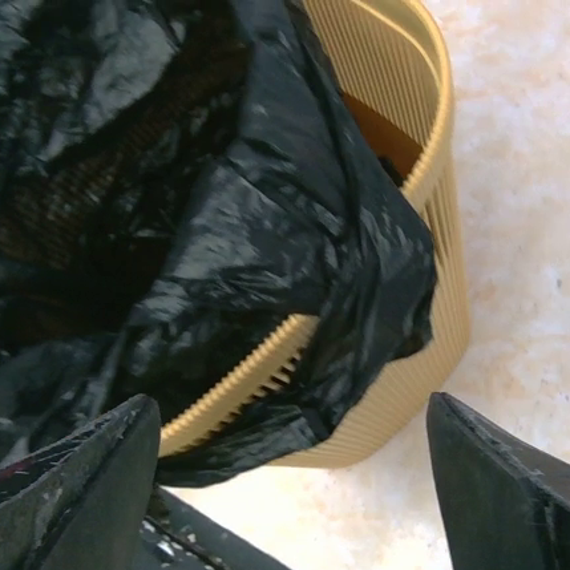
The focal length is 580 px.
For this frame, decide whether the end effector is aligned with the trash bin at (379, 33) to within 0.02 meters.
No.
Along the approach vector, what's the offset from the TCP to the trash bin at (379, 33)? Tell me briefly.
0.20 meters or so.
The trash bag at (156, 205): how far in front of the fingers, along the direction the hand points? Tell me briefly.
About 0.24 meters.
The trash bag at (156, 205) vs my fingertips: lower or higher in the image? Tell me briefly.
In the image, the trash bag at (156, 205) appears higher than the fingertips.
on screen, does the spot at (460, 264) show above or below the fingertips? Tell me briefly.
The spot at (460, 264) appears above the fingertips in the 2D image.
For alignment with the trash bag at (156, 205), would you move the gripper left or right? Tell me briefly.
It's left for the trash bag at (156, 205).
